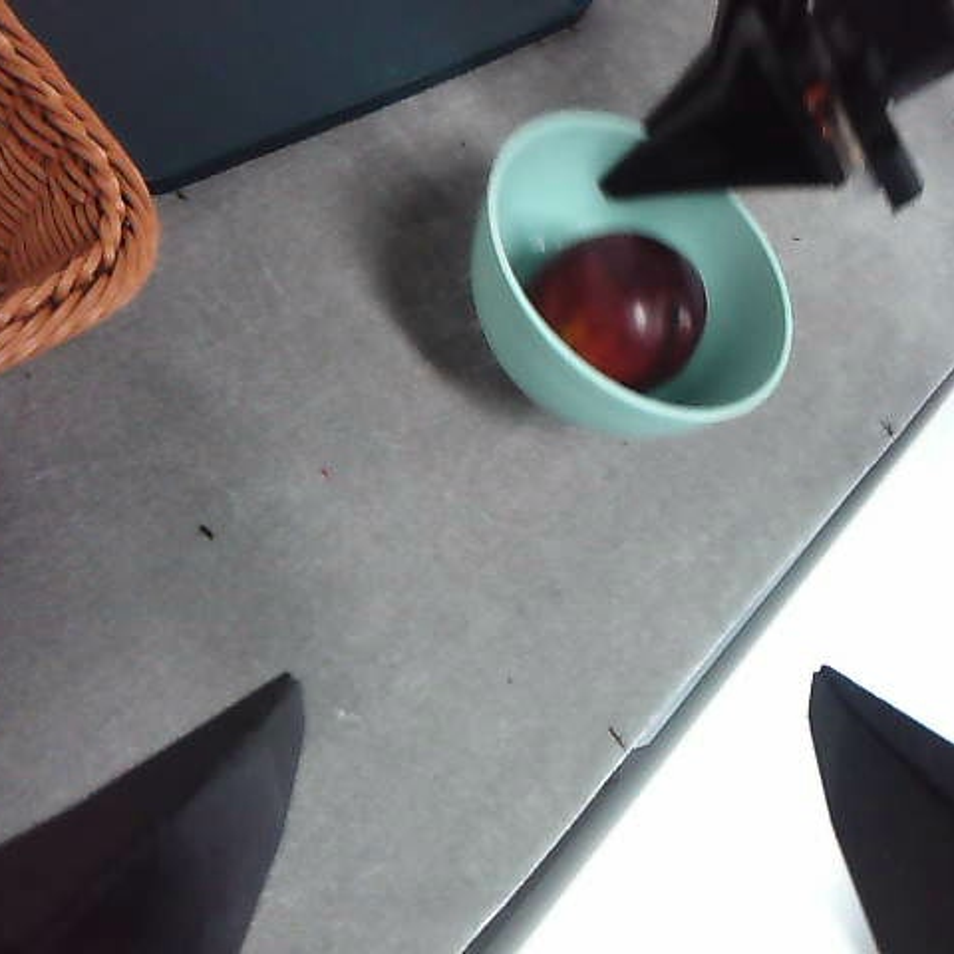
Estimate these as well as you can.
Tell me the horizontal and vertical moves to align the end effector with the pale green bowl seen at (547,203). Give it in centimetres. Answer in a sentence. Lining the jaws up with the pale green bowl requires a translation of 0.6 centimetres to the left and 4.9 centimetres up.
Range to the pale green bowl? Give it in centimetres. Answer in a sentence. The pale green bowl appears at a camera distance of 33.6 centimetres.
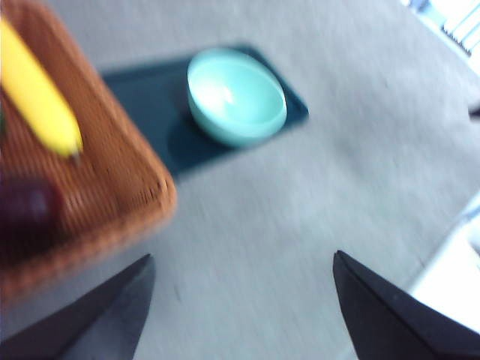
Tell me the horizontal and vertical moves to align the end effector with the banana seen at (27,84). Give it in centimetres. Answer in a sentence. Lining the jaws up with the banana seen at (27,84) requires a translation of 19.7 centimetres to the left and 4.4 centimetres up.
Range to the banana seen at (27,84)? Give it in centimetres. Answer in a sentence. The banana seen at (27,84) appears at a camera distance of 30.7 centimetres.
